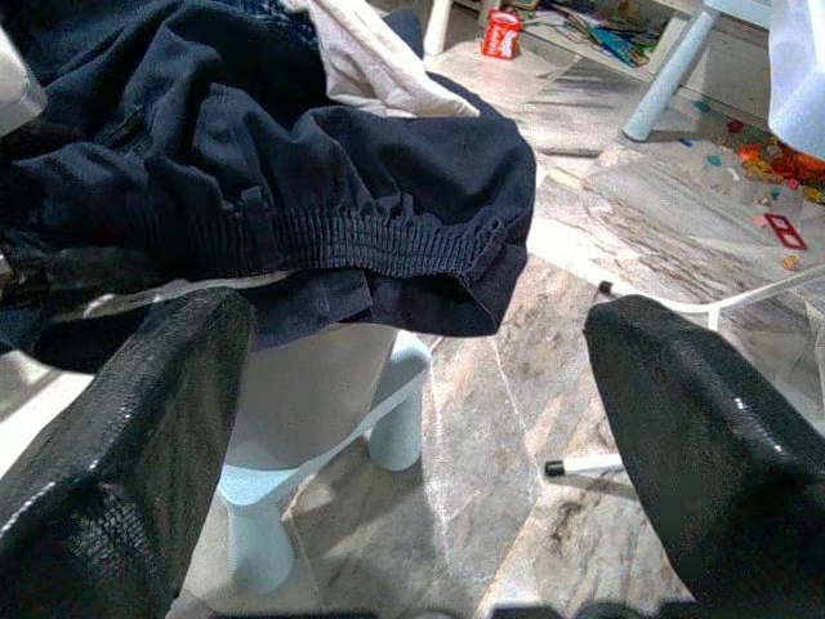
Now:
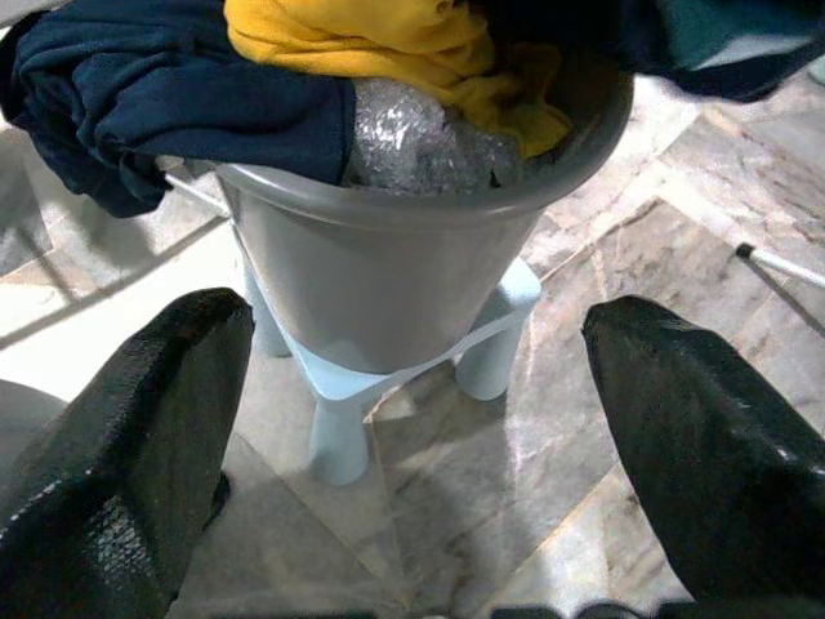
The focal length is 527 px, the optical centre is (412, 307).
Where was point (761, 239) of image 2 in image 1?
[616, 275]
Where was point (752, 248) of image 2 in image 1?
[610, 284]
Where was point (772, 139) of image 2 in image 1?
[608, 189]
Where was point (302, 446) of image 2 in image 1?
[221, 560]
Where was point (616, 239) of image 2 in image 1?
hidden
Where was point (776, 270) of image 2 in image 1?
hidden
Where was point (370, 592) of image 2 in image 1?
out of view
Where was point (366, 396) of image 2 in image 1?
[281, 492]
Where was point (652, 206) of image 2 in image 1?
hidden
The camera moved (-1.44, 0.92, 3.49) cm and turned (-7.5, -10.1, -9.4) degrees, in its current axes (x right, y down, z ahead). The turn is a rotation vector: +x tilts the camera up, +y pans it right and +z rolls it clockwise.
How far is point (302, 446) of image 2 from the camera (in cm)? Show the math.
Match in image 1: (221, 560)
Lens distortion: small
Corrected for the turn = (221, 560) rotated by (7.5, 10.1, 9.4) degrees = (298, 446)
Disparity in x = 298 − 302 = -4 px, too small to triangulate
Estimated depth ≈ 75.9 cm
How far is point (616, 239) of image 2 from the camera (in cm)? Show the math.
Match in image 1: hidden, so can't triangulate
Estimated depth ≈ 102.1 cm
